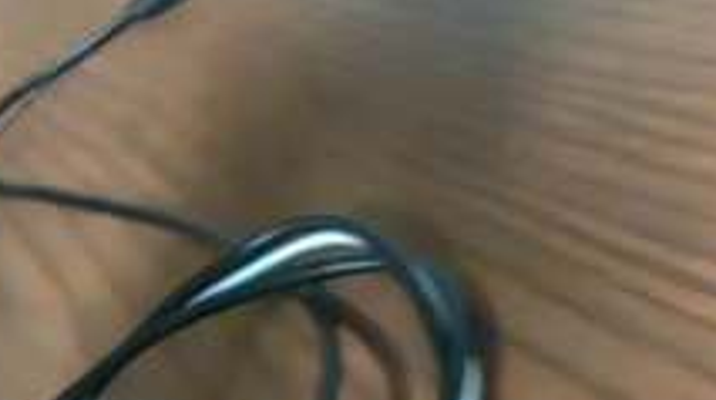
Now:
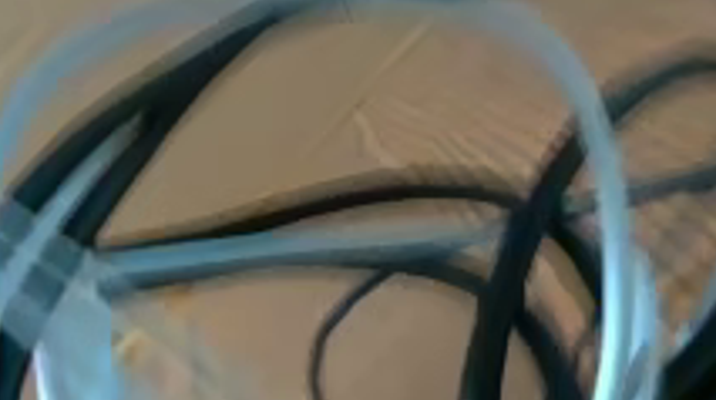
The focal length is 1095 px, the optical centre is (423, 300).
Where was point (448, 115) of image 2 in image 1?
out of view
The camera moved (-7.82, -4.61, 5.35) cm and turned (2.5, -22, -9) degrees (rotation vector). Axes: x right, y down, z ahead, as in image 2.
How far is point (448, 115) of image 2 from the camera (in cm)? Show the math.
Match in image 1: out of view, so can't triangulate
Depth by eye ≈ 70.2 cm
